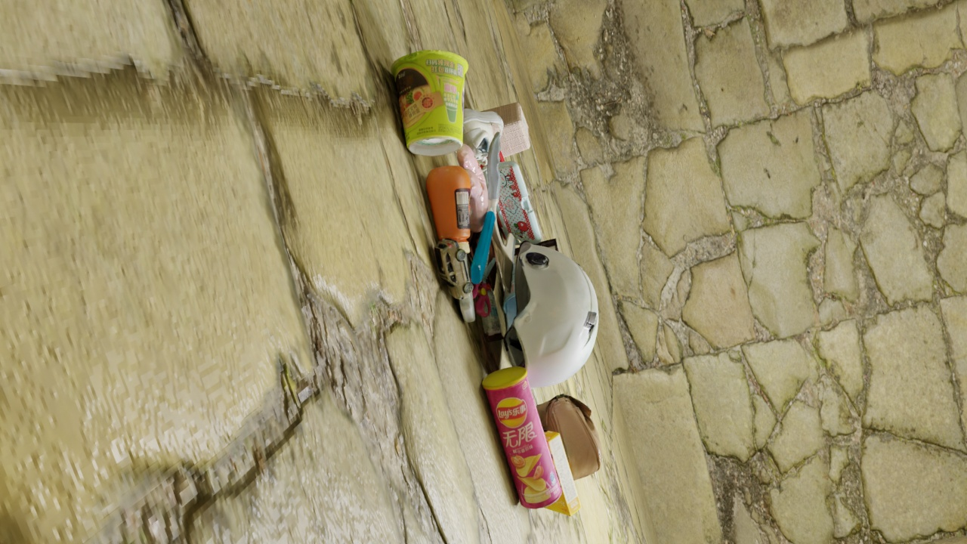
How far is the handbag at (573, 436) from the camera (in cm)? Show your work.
Edge pixels: (555, 396), (594, 473)
Real size ≈ 15.4 cm
Apparent size = √((594 - 555)² + (473 - 396)²) = 86 px
Focal length ≈ 690 px
Distance from the camera = focal length · real size / apparent size = 690 · 15.4 / 86 = 123.6 cm
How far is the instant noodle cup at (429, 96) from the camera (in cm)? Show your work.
Edge pixels: (429, 50), (429, 156)
Real size ≈ 15.1 cm
Apparent size = 156 - 50 = 106 px
Distance from the camera = focal length · real size / apparent size = 690 · 15.1 / 106 = 98.3 cm
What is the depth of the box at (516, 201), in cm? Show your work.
Edge pixels: (500, 160), (527, 241)
Real size ≈ 17.8 cm
Apparent size = √((527 - 500)² + (241 - 160)²) = 85 px
Distance from the camera = focal length · real size / apparent size = 690 · 17.8 / 85 = 144.5 cm
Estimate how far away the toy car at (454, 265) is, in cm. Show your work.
Edge pixels: (451, 239), (456, 299)
Real size ≈ 8.5 cm
Apparent size = √((456 - 451)² + (299 - 239)²) = 60 px
Distance from the camera = focal length · real size / apparent size = 690 · 8.5 / 60 = 97.8 cm
